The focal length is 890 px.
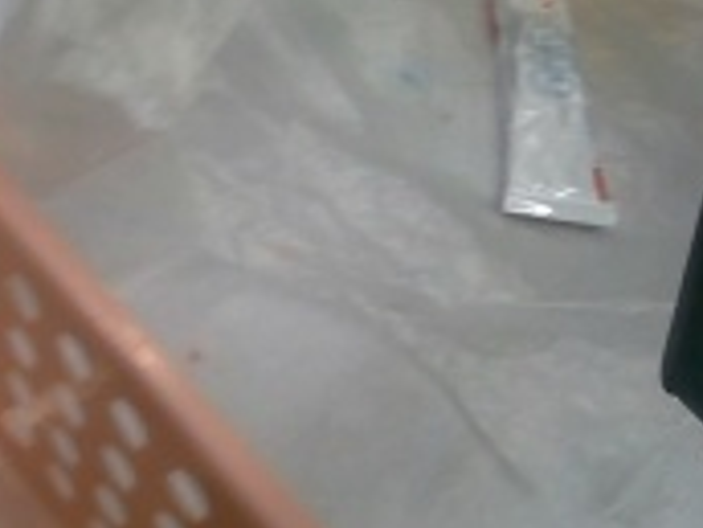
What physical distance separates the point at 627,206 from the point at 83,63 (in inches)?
7.02

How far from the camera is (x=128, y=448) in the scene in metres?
0.14

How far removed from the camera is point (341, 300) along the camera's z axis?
25.1 cm

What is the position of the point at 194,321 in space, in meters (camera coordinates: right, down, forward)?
(-0.042, 0.015, 0.234)

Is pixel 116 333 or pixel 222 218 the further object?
pixel 222 218

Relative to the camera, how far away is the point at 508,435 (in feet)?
0.78

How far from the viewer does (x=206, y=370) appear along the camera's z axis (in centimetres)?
22.7

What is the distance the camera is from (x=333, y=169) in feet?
0.91

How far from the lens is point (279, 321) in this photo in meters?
0.24

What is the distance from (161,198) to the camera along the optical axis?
254mm

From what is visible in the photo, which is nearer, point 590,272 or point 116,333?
point 116,333

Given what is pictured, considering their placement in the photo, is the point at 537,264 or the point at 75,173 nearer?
the point at 75,173

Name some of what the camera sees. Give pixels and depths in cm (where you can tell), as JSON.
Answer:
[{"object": "pink basket", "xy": [132, 435], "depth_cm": 13.9}, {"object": "clear plastic bag", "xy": [627, 51]}]

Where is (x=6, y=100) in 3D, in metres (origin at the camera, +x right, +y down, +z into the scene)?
(-0.107, -0.051, 0.262)

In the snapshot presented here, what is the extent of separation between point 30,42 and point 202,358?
12.8 cm

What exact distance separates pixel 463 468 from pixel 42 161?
14.4 cm

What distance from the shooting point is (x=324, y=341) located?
0.791 ft
